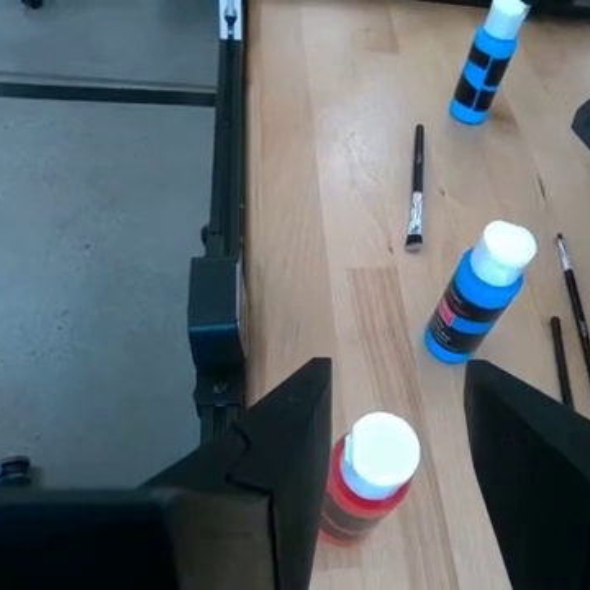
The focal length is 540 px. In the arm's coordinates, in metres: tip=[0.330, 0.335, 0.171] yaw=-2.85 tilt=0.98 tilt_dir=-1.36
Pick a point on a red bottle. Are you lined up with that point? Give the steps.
Red bottle: at (371, 476)
Where the gripper would land if lowered vertically: (348, 515)
Gap right in the image ≈ 0.005 m
Gap up in the image ≈ 0.007 m
Image right, in the arm's axes = (cos(yaw), sin(yaw)) = (cos(-2.85), sin(-2.85)) = (-0.958, -0.287)
Image up, in the arm's axes = (-sin(yaw), cos(yaw)) = (0.287, -0.958)
Move = gap right · image right + gap up · image up = 0.005 · (-0.958, -0.287) + 0.007 · (0.287, -0.958) = (-0.003, -0.008) m
Goal = tip + move = (0.330, 0.335) + (-0.003, -0.008) = (0.327, 0.327) m
Length of the move = √((-0.003)² + (-0.008)²) = 0.009 m
Lined up (within 0.02 m)? 0.009 < 0.02, so yes
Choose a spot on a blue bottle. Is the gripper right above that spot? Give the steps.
Blue bottle: at (474, 295)
Where the gripper would land if lowered vertically: (348, 515)
Gap right in the image ≈ 0.064 m
Gap up in the image ≈ 0.109 m
Image right, in the arm's axes = (cos(yaw), sin(yaw)) = (cos(-2.85), sin(-2.85)) = (-0.958, -0.287)
Image up, in the arm's axes = (-sin(yaw), cos(yaw)) = (0.287, -0.958)
Move = gap right · image right + gap up · image up = 0.064 · (-0.958, -0.287) + 0.109 · (0.287, -0.958) = (-0.030, -0.123) m
Goal = tip + move = (0.330, 0.335) + (-0.030, -0.123) = (0.300, 0.212) m
Length of the move = √((-0.030)² + (-0.123)²) = 0.127 m
Lined up (within 0.02 m)? 0.127 ≥ 0.02, so no
